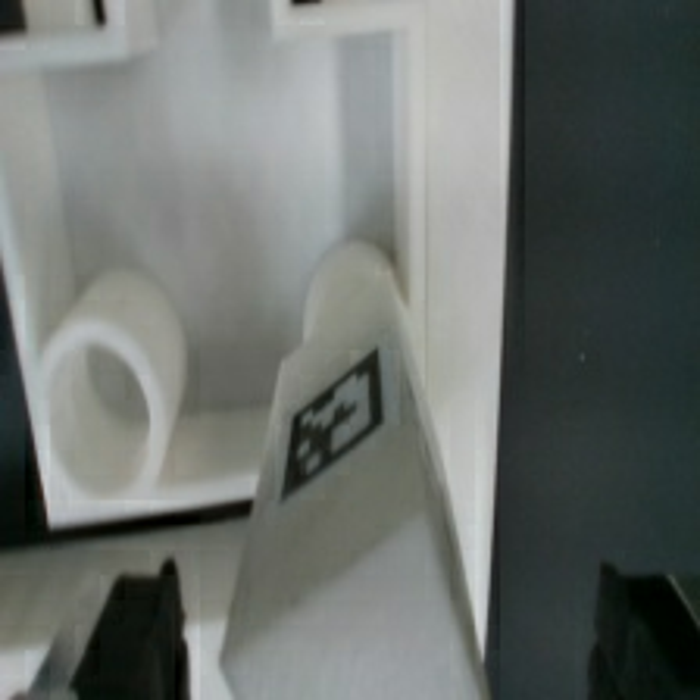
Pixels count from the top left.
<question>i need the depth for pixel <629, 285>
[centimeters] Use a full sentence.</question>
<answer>The camera is separated from pixel <629, 285> by 16.6 centimeters.</answer>
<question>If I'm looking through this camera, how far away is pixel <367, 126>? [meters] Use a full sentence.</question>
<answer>The range from the camera to pixel <367, 126> is 0.144 meters.</answer>
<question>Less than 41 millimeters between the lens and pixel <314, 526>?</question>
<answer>no</answer>
